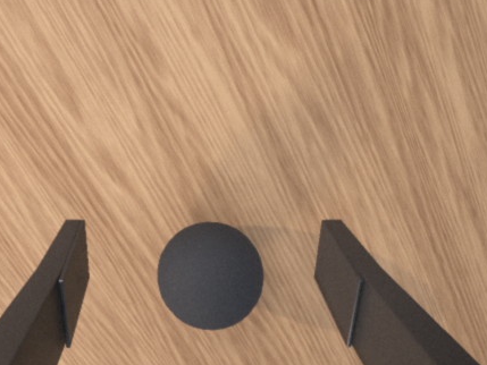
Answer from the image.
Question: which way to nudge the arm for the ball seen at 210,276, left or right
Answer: Right

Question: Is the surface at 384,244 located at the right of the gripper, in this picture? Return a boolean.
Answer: True

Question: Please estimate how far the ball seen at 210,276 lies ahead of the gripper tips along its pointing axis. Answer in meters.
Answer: 0.087 meters

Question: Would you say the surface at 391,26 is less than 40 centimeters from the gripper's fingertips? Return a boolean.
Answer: True

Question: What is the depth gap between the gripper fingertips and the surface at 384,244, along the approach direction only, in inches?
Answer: 5.6 inches

